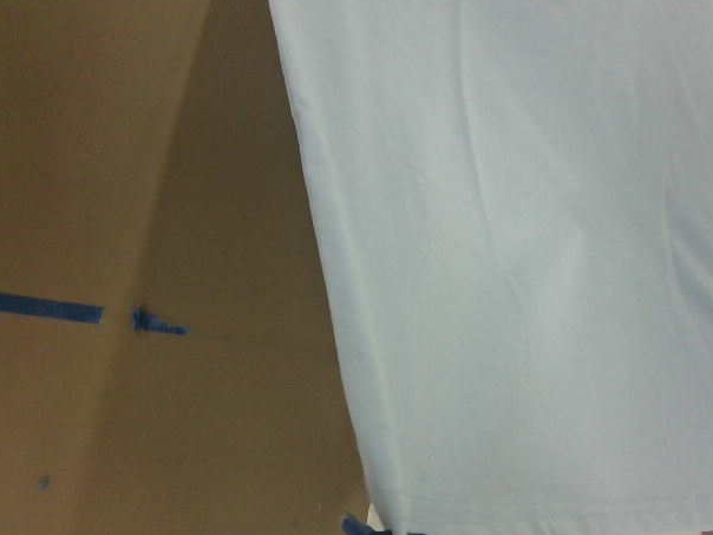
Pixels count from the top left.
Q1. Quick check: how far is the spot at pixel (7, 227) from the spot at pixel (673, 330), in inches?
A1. 16.4 inches.

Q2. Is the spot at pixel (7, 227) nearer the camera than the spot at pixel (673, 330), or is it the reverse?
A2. The spot at pixel (7, 227).

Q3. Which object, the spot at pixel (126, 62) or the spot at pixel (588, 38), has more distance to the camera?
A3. The spot at pixel (588, 38).

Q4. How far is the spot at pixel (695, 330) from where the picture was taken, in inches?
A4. 14.7 inches.

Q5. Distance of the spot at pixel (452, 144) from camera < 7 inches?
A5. No.

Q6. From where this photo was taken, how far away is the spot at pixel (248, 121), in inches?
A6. 13.0 inches.

